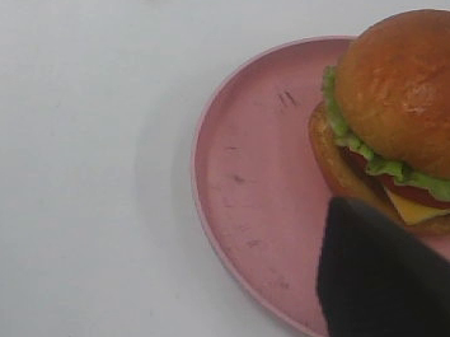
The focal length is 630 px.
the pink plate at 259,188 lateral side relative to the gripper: right
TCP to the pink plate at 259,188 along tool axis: 23 cm
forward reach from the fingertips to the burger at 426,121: 16 cm
